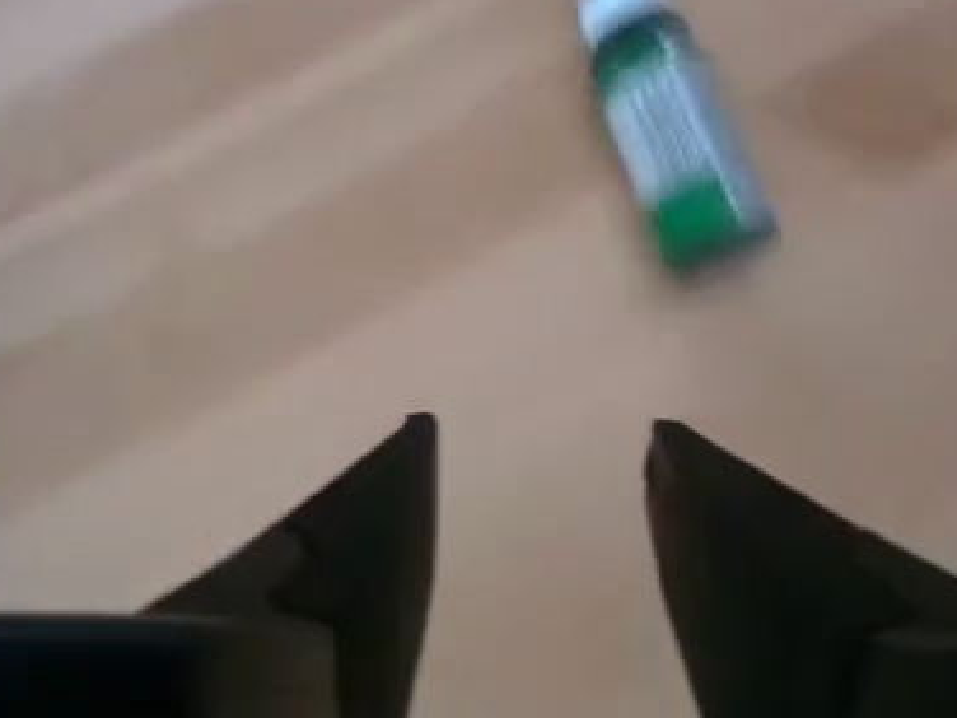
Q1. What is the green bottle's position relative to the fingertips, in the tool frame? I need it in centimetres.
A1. The move is 5.5 cm right, 2.6 cm up and 17.0 cm forward.

